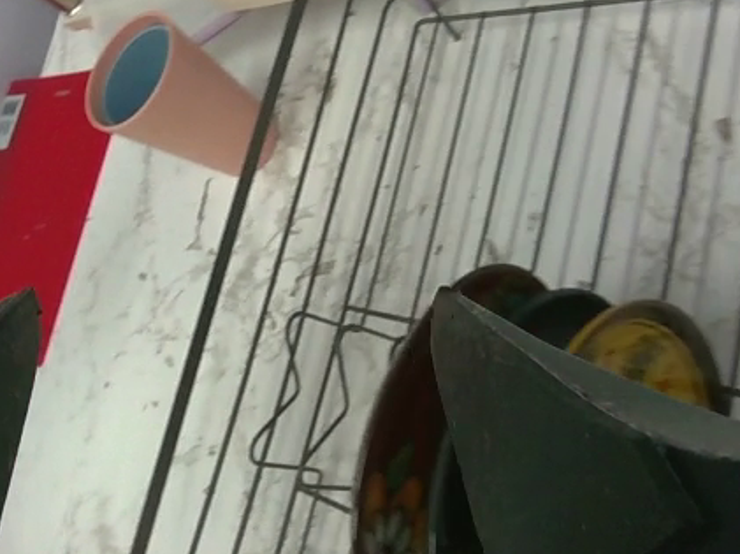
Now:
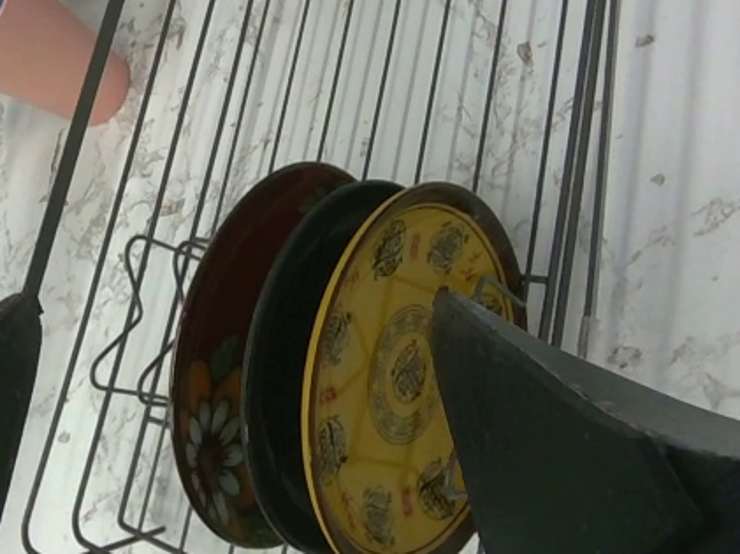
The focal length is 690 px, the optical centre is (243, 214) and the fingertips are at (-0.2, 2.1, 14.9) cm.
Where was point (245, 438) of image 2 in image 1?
[424, 552]
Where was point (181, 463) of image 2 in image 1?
out of view
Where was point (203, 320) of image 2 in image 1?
[384, 436]
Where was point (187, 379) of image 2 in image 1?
[366, 492]
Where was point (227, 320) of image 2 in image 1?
[405, 432]
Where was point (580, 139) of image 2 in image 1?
out of view
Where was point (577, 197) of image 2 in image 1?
out of view
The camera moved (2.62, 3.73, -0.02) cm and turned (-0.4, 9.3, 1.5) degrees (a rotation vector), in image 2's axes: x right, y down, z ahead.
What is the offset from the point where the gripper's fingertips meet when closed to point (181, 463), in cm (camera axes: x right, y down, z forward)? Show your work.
Match in image 1: out of view, so can't triangulate
Depth by eye ≈ 23.7 cm
Right of the camera = (x − centre x) × depth / focal length = (181 − 243) × 23.7 / 690 = -2.1 cm
Down from the camera = (y − centre y) × depth / focal length = (463 − 214) × 23.7 / 690 = 8.6 cm
From the fingertips = (right, down, depth) − fingertips = (-2.1, 8.6, 23.7) − (-0.2, 2.1, 14.9) = (-1.9, 6.5, 8.8) cm
Would closing now pinch that exact spot? no
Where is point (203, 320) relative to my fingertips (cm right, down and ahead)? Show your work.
Match in image 1: (384, 436)
Lens distortion: small
With the camera's turn undone = (384, 436) rotated by (0.4, -9.3, -1.5) degrees = (275, 424)
Shift in y = 424 − 320 = 104 px
Pixels from centre = 424 − 214 = 210 px
Depth = (focal length × move down − pixels from centre × move ahead) / shift = (690 × 3.73 − 210 × (-0.02)) / 104 = (2573.7 − (-4.2)) / 104 = 2577.9 / 104 = 24.8 cm
Right of the camera = (x − centre x) × depth / focal length = (203 − 243) × 24.8 / 690 = -1.4 cm
Down from the camera = (y − centre y) × depth / focal length = (320 − 214) × 24.8 / 690 = 3.8 cm
From the fingertips = (right, down, depth) − fingertips = (-1.4, 3.8, 24.8) − (-0.2, 2.1, 14.9) = (-1.2, 1.7, 9.9) cm
Would closing now pinch that exact spot? no
